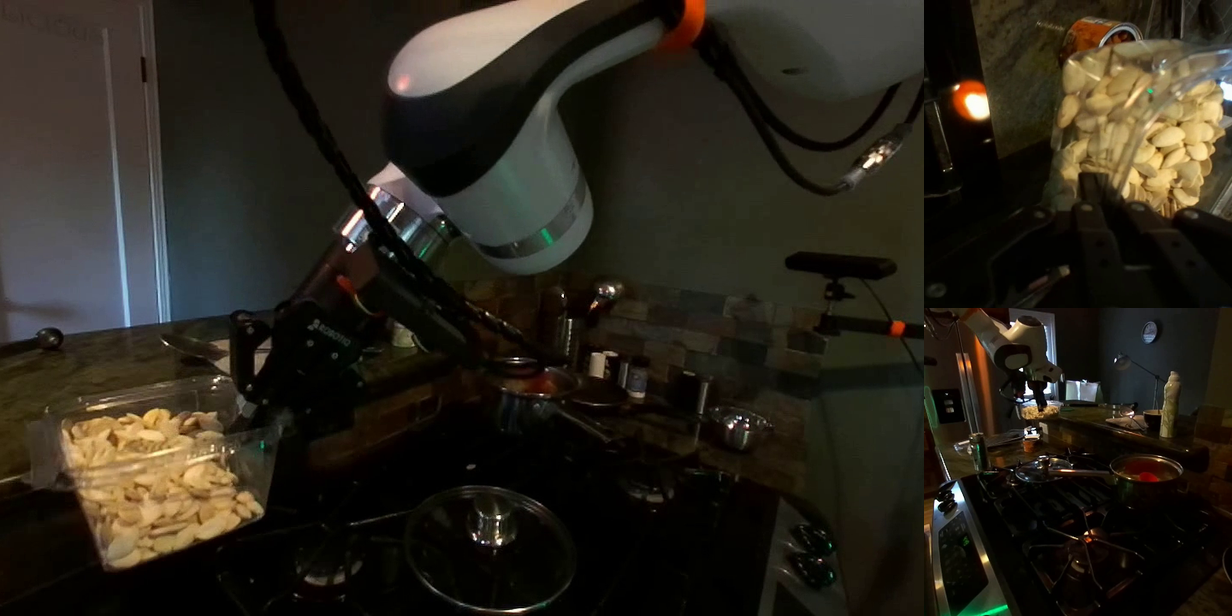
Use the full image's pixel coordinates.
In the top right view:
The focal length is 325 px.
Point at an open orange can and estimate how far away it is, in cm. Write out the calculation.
Location: (1085, 37)
Edges: (1062, 46), (1129, 22)
Size in pixels = sqrt((1129 - 1062)**2 + (46 - 22)**2) = 71 px
Physical size ~ 8.6 cm
Depth = focal length * physical size / size in pixels = 325 * 8.6 / 71 = 39.4 cm
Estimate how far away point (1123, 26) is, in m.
0.38
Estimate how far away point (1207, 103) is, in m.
0.18
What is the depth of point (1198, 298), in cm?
7.3
